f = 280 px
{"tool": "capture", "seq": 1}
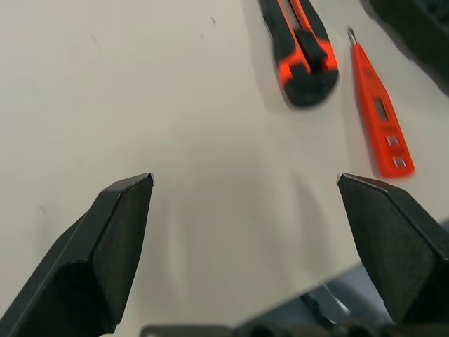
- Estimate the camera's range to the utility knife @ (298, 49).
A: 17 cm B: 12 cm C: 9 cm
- A
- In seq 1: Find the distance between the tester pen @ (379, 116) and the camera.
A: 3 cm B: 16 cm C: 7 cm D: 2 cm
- B
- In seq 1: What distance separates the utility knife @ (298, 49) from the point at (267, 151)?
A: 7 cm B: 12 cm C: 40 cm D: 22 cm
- A
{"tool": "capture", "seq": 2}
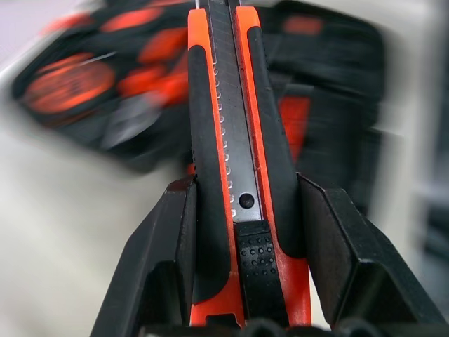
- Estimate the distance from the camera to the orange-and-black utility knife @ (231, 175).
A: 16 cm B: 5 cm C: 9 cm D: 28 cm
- C
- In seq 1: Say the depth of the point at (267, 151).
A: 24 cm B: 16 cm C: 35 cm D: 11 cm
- B
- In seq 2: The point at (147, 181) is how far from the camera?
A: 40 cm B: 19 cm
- B
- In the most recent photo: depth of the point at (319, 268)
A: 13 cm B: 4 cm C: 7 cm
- C
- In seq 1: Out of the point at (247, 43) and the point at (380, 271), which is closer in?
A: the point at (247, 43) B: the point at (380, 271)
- B
